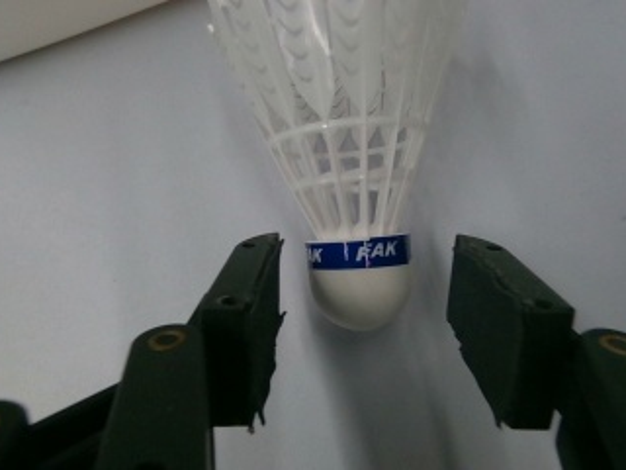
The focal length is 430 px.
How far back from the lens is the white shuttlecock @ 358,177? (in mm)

84

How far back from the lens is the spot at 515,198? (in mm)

117

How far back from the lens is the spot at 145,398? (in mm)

56

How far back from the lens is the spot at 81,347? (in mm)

130

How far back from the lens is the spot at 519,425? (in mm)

69

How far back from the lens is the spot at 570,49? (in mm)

124

